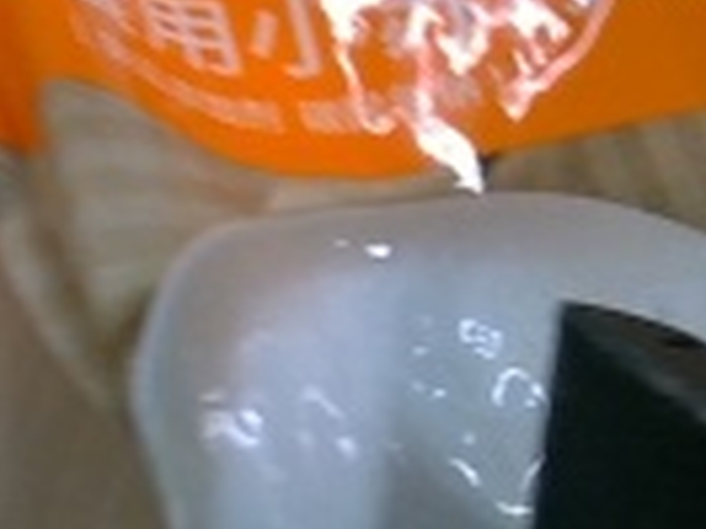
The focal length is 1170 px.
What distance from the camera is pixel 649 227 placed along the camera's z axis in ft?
0.41

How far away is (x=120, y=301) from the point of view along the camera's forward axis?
98 mm

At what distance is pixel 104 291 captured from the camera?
0.10 metres

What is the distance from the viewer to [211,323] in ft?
0.32

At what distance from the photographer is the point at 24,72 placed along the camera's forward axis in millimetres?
120

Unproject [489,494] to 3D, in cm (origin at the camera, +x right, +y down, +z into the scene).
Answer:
(1.1, 2.0, 10.4)

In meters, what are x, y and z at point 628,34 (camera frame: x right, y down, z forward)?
(0.030, -0.026, 0.143)

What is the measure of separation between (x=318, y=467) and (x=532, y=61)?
0.06 meters

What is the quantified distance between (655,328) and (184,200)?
44 mm

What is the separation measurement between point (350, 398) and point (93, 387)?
0.086 ft

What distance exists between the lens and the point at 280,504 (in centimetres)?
9.4

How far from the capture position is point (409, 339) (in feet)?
0.35

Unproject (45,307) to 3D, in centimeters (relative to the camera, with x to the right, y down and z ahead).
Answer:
(-3.2, 0.4, 11.6)

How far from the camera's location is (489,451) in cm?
10.5

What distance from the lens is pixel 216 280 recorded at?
0.10m
